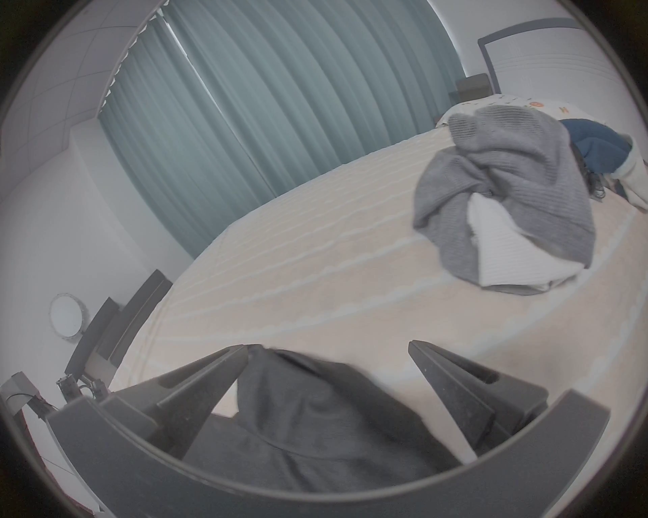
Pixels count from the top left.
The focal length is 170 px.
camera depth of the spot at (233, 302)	31.7 cm
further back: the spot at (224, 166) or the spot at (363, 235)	the spot at (224, 166)
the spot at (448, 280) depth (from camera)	15.0 cm
